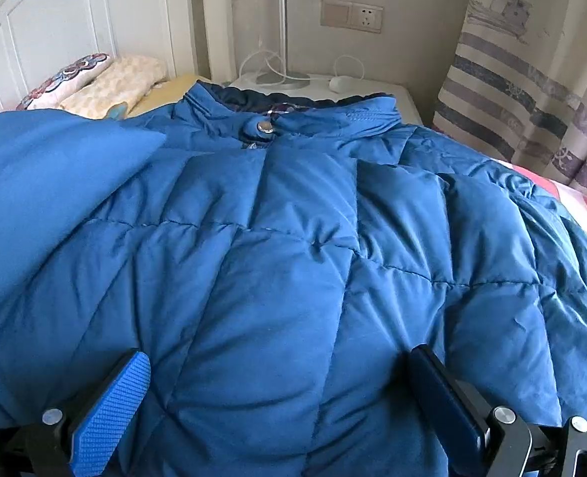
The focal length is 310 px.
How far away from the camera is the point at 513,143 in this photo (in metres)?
0.468

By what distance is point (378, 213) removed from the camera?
0.487ft

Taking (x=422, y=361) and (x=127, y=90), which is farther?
(x=127, y=90)

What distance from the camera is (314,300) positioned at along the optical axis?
0.117 meters

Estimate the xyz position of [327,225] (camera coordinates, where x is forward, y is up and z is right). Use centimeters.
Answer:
(14.1, 0.6, 1.6)

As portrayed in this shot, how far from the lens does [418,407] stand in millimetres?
94

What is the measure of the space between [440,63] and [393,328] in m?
0.933

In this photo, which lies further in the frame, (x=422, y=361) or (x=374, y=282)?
(x=374, y=282)

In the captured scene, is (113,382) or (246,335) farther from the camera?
(246,335)

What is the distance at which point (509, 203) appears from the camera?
151 mm

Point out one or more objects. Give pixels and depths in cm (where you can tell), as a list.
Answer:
- curtain (543, 85)
- blue padded jacket (279, 255): 13.1 cm
- white headboard (79, 20)

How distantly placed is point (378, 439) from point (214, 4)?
0.992 meters

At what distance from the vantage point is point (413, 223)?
14.4cm

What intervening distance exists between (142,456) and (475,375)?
129 mm

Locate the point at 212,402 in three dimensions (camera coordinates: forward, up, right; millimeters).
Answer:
(91, -56, -28)

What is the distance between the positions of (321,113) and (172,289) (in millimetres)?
167

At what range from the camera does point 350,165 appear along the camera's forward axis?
17.6cm

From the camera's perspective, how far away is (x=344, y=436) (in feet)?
0.289
